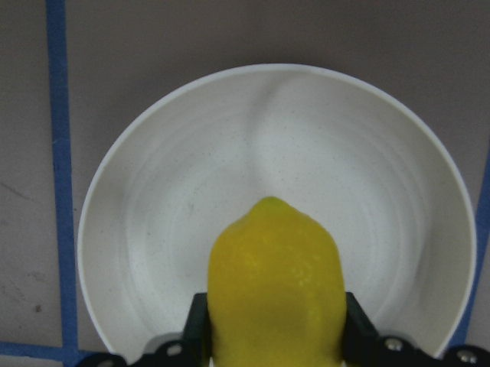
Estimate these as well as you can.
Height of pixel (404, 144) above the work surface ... 2 cm
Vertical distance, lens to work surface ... 22 cm
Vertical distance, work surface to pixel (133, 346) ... 3 cm
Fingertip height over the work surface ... 7 cm
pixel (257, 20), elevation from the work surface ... 0 cm
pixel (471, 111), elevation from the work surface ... 0 cm
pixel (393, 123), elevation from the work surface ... 2 cm
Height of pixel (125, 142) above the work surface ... 3 cm
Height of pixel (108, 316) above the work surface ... 4 cm
